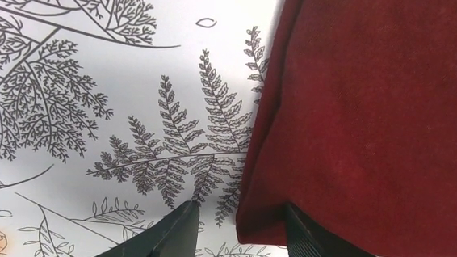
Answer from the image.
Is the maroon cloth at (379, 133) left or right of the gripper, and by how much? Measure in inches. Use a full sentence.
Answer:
In the left-right direction, the maroon cloth is displaced from the claw by 2.4 inches right.
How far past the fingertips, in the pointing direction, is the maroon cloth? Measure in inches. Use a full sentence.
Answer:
Along the tool axis, the maroon cloth sits beyond the tool tip by 0.8 inches.
